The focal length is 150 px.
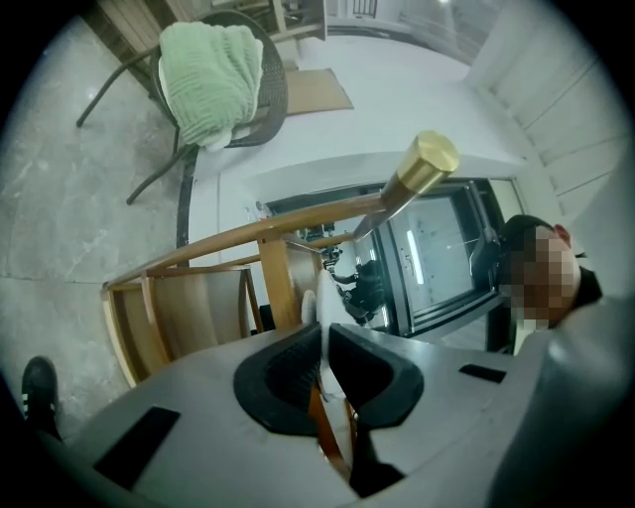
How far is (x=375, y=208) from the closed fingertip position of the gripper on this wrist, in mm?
109

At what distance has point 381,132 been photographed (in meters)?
0.55

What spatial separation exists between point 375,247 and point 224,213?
2.575 feet

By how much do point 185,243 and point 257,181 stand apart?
1.403 feet

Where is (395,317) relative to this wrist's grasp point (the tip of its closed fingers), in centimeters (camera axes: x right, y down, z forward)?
(40.1, 29.6, 62.4)

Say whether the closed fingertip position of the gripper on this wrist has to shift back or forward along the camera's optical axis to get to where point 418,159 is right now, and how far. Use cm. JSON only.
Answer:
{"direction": "back", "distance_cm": 4.4}

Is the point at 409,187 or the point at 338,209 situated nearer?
the point at 409,187

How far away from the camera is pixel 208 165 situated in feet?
1.91

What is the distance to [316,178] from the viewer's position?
0.65 m

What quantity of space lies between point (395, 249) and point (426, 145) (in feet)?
2.55

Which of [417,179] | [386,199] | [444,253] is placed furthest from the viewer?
[444,253]

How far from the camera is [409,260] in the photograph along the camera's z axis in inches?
32.97

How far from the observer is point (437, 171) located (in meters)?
0.06

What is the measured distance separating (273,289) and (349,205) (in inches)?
3.96

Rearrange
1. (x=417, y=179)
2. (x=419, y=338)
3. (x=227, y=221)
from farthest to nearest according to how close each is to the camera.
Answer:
(x=419, y=338) → (x=227, y=221) → (x=417, y=179)

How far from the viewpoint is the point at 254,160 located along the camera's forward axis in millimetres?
563

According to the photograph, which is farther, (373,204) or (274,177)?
(274,177)

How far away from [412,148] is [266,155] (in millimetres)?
677

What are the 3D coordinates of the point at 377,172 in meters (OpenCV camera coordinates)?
(0.283, -0.402, 0.666)

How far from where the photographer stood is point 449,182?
0.77 metres

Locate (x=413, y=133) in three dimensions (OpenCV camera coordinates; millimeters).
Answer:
(448, -579, 541)

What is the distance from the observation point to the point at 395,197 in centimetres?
11.5

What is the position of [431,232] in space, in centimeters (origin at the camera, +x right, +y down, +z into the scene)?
(77.4, -14.3, 90.7)

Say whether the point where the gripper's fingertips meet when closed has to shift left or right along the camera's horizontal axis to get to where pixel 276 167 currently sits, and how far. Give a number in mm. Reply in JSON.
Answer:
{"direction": "left", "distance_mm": 186}

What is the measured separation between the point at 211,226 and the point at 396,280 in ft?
2.98

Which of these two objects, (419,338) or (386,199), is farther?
(419,338)

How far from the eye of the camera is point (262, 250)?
0.399 feet
